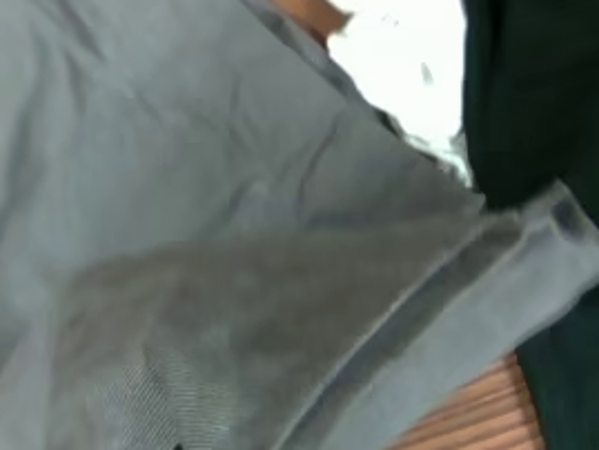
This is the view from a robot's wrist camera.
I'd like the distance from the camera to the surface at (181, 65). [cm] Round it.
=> Roughly 36 cm.
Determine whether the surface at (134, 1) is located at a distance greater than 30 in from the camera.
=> no
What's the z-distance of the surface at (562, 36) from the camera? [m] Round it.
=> 0.34 m.
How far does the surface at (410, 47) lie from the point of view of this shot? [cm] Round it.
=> Somewhere near 33 cm.
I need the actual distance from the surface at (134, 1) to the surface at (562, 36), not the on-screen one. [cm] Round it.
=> Somewhere around 21 cm.
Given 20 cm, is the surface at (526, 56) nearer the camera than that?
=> no
